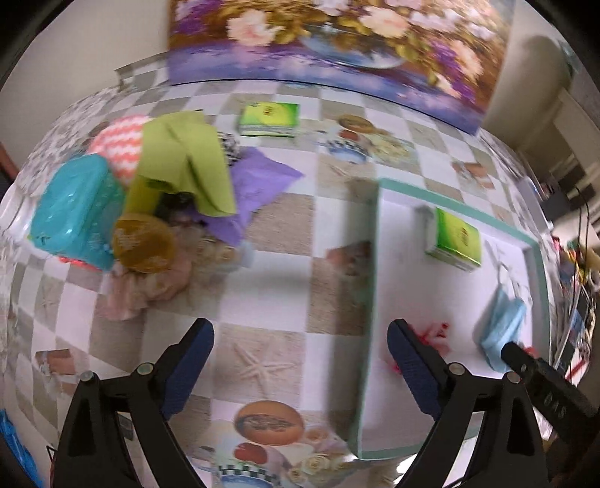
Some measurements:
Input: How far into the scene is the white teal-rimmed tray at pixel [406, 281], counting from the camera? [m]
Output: Maybe 0.189m.
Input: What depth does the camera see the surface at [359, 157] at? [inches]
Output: Maybe 9.5in.
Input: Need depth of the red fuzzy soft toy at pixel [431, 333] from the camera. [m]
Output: The camera is 0.154m from the red fuzzy soft toy at pixel [431, 333].
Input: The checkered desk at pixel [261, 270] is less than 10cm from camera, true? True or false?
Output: false
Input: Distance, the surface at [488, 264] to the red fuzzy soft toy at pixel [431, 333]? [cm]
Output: I'd say 14.5cm.
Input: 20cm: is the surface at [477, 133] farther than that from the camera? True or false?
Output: true
